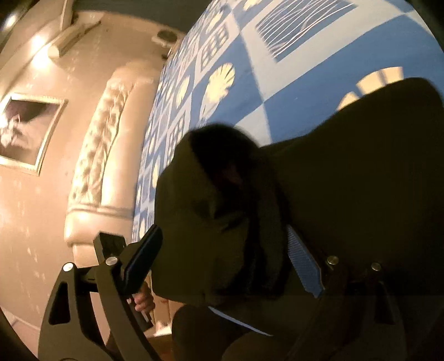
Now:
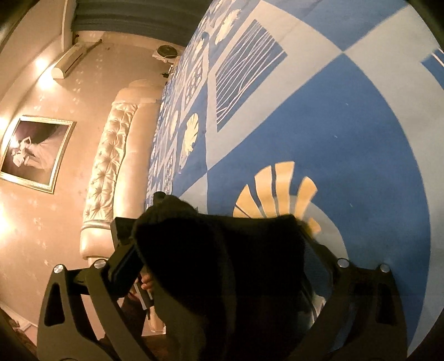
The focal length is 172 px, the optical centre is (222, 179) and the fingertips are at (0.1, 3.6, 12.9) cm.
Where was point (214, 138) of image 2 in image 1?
[272, 70]
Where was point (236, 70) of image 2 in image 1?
[292, 16]
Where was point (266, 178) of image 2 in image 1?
[374, 82]
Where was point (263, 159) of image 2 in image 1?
[362, 69]
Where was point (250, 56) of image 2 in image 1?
[310, 7]
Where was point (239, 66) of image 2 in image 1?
[294, 14]
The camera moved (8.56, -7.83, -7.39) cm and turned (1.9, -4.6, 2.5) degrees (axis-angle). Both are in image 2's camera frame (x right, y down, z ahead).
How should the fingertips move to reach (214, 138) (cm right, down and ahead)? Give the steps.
Match in image 1: (272, 70)
Lens distortion: too large to triangulate
Estimated depth ≈ 25.6 cm
Right of the camera = (x − centre x) × depth / focal length = (214 − 222) × 25.6 / 172 = -1.2 cm
Down from the camera = (y − centre y) × depth / focal length = (138 − 179) × 25.6 / 172 = -6.1 cm
Offset = (right, down, depth) − fingertips = (-1.2, -6.1, 25.6) − (0.1, 3.6, 12.9) = (-1.3, -9.7, 12.7) cm
Between the fingers? no
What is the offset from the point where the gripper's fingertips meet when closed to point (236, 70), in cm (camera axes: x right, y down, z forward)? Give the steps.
Match in image 1: (292, 16)
Lens distortion: too large to triangulate
Estimated depth ≈ 22.4 cm
Right of the camera ≈ 2.2 cm
Down from the camera ≈ -16.7 cm
Offset = (right, down, depth) − fingertips = (2.2, -16.7, 22.4) − (0.1, 3.6, 12.9) = (2.1, -20.3, 9.5) cm
Between the fingers? no
